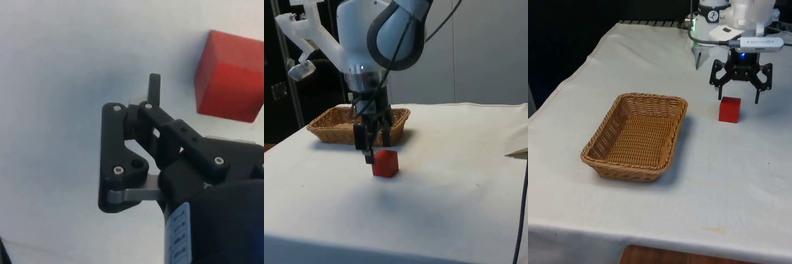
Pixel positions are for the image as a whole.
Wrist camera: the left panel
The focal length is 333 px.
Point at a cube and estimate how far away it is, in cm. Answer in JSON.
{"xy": [235, 75], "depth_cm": 24.3}
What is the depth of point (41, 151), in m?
0.364
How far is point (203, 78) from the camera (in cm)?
26.7
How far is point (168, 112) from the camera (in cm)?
33.2
